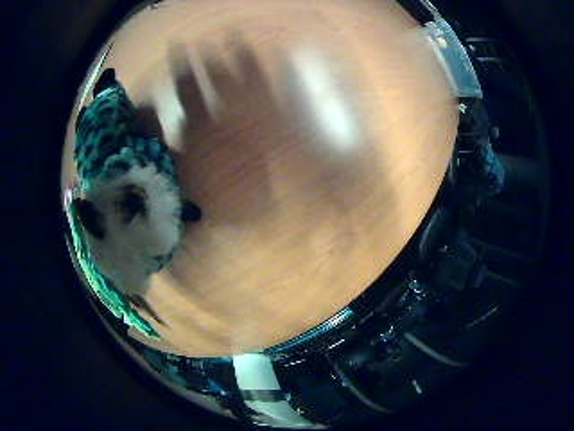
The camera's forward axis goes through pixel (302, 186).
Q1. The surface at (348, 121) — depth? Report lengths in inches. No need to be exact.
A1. Somewhere near 5 in.

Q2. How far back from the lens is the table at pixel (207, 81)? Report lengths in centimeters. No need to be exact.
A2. Approximately 7 cm.

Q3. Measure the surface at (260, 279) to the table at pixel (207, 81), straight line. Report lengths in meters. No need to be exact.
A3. I'd say 0.18 m.

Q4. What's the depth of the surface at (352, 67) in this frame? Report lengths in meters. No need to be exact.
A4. It's 0.11 m away.

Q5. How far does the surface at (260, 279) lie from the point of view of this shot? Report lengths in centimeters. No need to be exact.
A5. It's about 11 cm away.

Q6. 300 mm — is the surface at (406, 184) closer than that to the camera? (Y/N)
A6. Y

